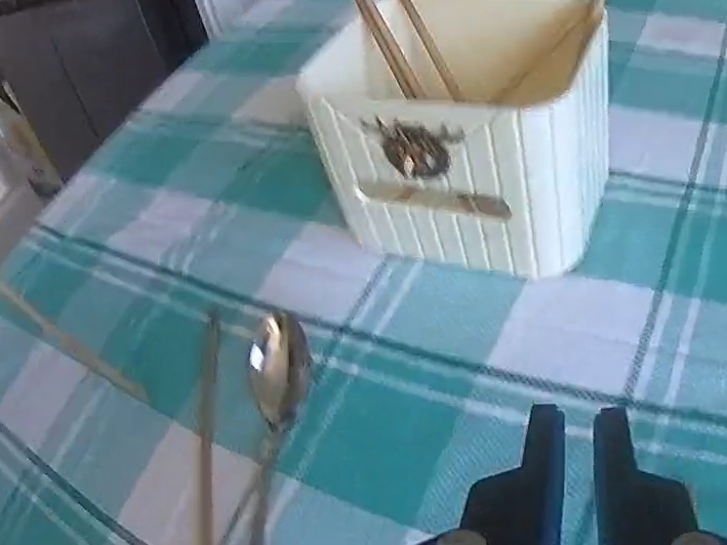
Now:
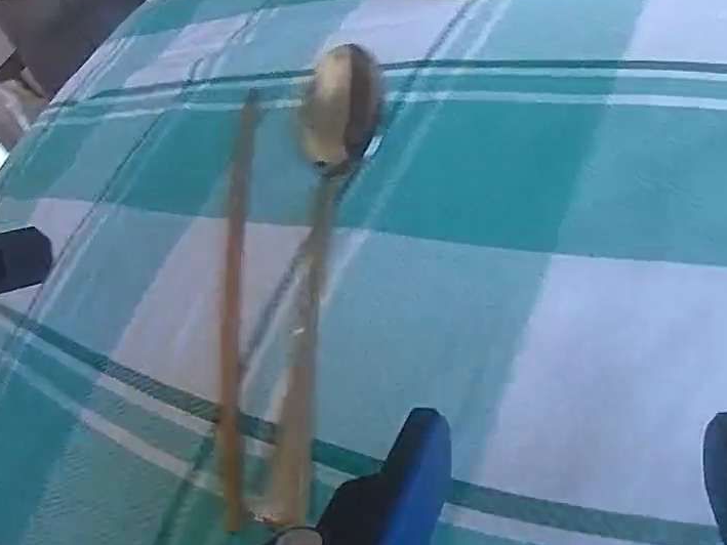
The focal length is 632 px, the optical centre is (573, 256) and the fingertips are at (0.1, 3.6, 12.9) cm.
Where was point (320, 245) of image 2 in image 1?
[266, 482]
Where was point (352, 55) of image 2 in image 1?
[288, 331]
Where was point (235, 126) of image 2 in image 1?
[201, 341]
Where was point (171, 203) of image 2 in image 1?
[154, 399]
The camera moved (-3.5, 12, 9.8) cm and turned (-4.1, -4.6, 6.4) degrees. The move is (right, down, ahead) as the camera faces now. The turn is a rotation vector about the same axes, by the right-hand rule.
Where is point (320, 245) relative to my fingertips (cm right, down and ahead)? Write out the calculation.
In image 1: (266, 482)
Lens distortion: too large to triangulate
Depth: about 21.7 cm
Right of the camera: about -9.2 cm
Down from the camera: about -0.4 cm
From the fingertips = (right, down, depth) - fingertips = (-9.2, -0.4, 21.7) - (0.1, 3.6, 12.9) = (-9.3, -4.0, 8.8) cm
Is that point where the fingertips would close? no
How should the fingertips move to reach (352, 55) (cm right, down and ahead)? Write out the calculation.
In image 1: (288, 331)
Lens distortion: too large to triangulate
Depth: about 25.2 cm
Right of the camera: about -9.6 cm
Down from the camera: about -8.7 cm
From the fingertips = (right, down, depth) - fingertips = (-9.6, -8.7, 25.2) - (0.1, 3.6, 12.9) = (-9.7, -12.3, 12.3) cm
Is that point where the fingertips would close? no
